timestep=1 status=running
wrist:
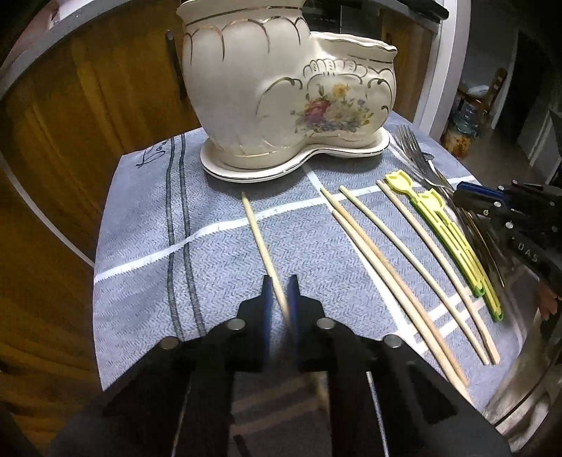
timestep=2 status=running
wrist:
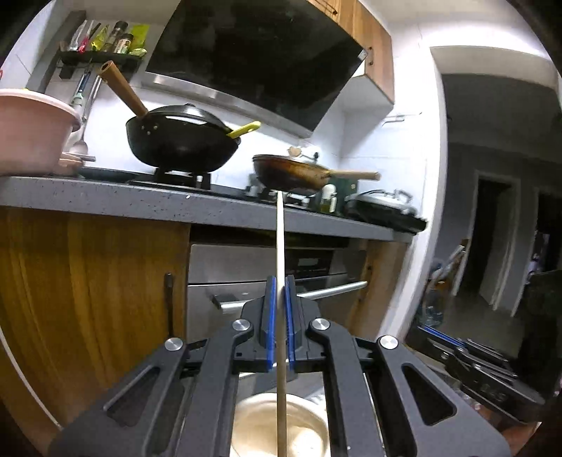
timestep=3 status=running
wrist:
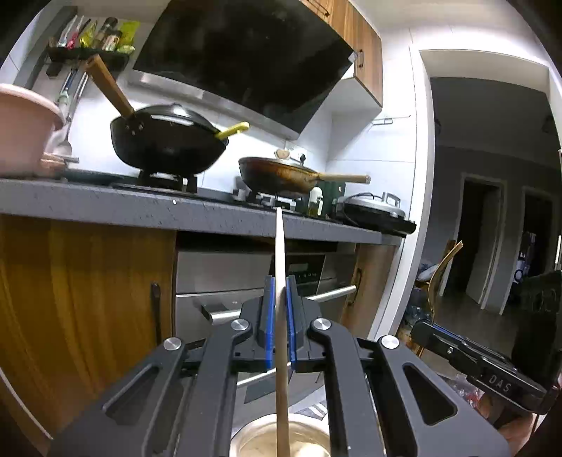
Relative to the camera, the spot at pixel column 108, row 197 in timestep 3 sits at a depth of 8in.
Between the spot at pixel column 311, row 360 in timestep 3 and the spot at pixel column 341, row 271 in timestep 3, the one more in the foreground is the spot at pixel column 311, row 360 in timestep 3.
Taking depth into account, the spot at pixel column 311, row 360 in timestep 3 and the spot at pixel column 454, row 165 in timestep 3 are 152in apart.
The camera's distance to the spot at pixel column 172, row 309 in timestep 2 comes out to 13in.
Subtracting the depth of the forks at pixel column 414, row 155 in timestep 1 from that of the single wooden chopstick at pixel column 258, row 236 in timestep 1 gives -2in.
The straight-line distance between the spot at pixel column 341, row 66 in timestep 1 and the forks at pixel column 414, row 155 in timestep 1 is 6in.
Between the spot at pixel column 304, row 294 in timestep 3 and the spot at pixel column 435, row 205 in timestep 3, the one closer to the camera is the spot at pixel column 304, row 294 in timestep 3.
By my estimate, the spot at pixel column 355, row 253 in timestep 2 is 26in from the camera.
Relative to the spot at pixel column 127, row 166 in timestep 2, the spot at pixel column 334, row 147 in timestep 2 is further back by 25in.
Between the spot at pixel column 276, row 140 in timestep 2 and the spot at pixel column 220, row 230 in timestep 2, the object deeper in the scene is the spot at pixel column 276, row 140 in timestep 2.
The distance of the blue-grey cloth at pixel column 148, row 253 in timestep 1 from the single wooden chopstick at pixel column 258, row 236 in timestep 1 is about 3in.
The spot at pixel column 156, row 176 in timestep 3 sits 20in from the camera.
